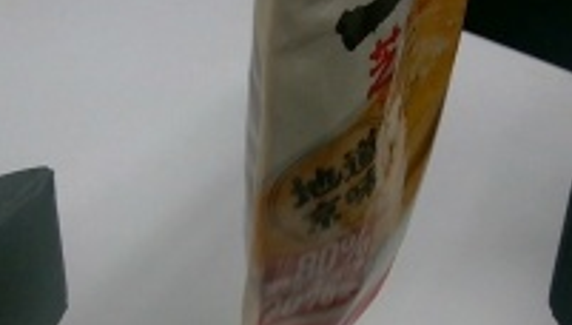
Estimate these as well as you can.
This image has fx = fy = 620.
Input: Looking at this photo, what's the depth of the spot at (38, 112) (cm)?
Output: 35.9
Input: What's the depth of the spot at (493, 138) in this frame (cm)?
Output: 44.3
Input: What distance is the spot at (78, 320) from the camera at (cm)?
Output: 24.7
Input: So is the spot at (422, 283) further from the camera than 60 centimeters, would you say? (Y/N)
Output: N.
